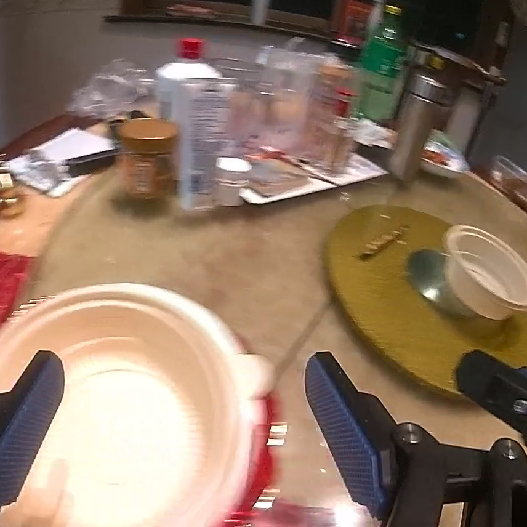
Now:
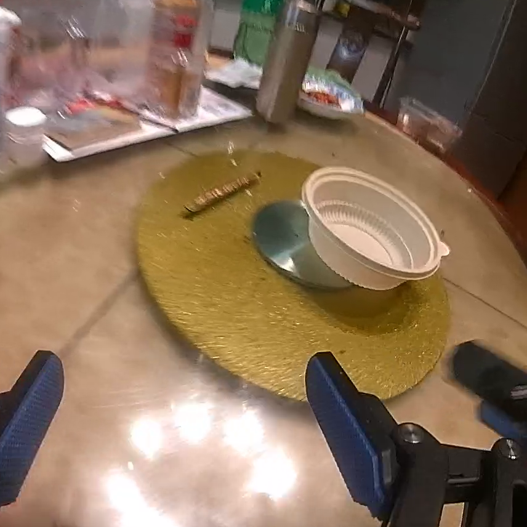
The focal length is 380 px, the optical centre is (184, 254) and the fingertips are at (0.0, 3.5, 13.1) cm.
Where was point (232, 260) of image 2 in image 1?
[398, 292]
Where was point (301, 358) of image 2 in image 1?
[449, 369]
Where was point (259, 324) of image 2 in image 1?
[422, 341]
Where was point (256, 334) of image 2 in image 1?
[421, 349]
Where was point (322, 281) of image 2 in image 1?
[457, 311]
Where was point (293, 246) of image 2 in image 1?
[436, 285]
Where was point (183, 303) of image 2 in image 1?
[372, 323]
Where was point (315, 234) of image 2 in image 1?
[454, 275]
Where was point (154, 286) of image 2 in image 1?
[351, 309]
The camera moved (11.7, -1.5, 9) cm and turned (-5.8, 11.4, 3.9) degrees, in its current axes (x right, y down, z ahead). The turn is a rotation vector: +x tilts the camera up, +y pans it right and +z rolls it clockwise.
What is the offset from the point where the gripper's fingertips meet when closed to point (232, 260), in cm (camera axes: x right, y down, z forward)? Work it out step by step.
In image 1: (398, 292)
Lens distortion: too large to triangulate
Depth by eye ~ 31.6 cm
Right of the camera = (x - centre x) * depth / focal length = (232 - 184) * 31.6 / 380 = 4.0 cm
Down from the camera = (y - centre y) * depth / focal length = (260 - 254) * 31.6 / 380 = 0.5 cm
Offset = (right, down, depth) - fingertips = (4.0, 0.5, 31.6) - (0.0, 3.5, 13.1) = (4.0, -3.0, 18.5) cm
Between the fingers? no
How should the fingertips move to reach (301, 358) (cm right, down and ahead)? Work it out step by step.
In image 1: (449, 369)
Lens distortion: too large to triangulate
Depth by eye ~ 25.8 cm
Right of the camera ~ 8.4 cm
Down from the camera ~ 7.5 cm
Offset = (right, down, depth) - fingertips = (8.4, 7.5, 25.8) - (0.0, 3.5, 13.1) = (8.4, 4.0, 12.7) cm
Between the fingers? no
